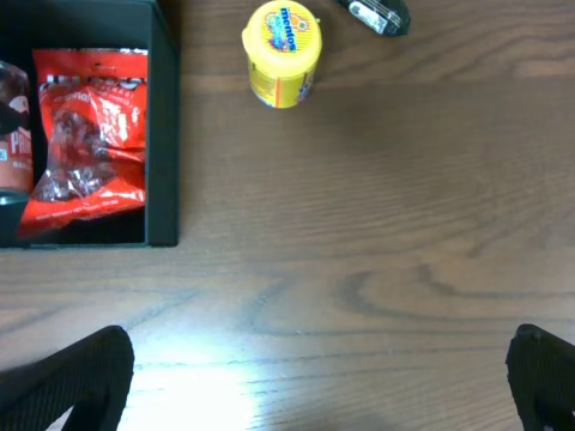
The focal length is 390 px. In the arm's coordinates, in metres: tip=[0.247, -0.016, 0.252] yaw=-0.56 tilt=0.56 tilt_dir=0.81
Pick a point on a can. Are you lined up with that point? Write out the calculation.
Can: at (282, 31)
Where the gripper would land: (282, 287)
Error right in the picture ≈ -0.006 m
Error up in the picture ≈ 0.187 m
Picture right, in the arm's axes = (cos(yaw), sin(yaw)) = (cos(-0.56), sin(-0.56)) = (0.847, -0.531)
Picture up, in the arm's axes = (-sin(yaw), cos(yaw)) = (0.531, 0.847)
Move = error right * picture right + error up * picture up = -0.006 * (0.847, -0.531) + 0.187 * (0.531, 0.847) = (0.094, 0.162) m
Goal = tip + move = (0.247, -0.016) + (0.094, 0.162) = (0.341, 0.146) m
Distance to move = sqrt(0.094^2 + 0.162^2) = 0.187 m
Lined up (within 0.02 m)? 0.187 >= 0.02, so no
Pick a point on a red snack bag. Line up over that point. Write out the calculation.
Red snack bag: at (94, 79)
Where the gripper would land: (282, 287)
Error right in the picture ≈ -0.157 m
Error up in the picture ≈ 0.167 m
Picture right, in the arm's axes = (cos(yaw), sin(yaw)) = (cos(-0.56), sin(-0.56)) = (0.847, -0.531)
Picture up, in the arm's axes = (-sin(yaw), cos(yaw)) = (0.531, 0.847)
Move = error right * picture right + error up * picture up = -0.157 * (0.847, -0.531) + 0.167 * (0.531, 0.847) = (-0.044, 0.225) m
Goal = tip + move = (0.247, -0.016) + (-0.044, 0.225) = (0.203, 0.209) m
Distance to move = sqrt((-0.044)^2 + 0.225^2) = 0.229 m
Lined up to begin with (within 0.02 m)? 0.229 >= 0.02, so no
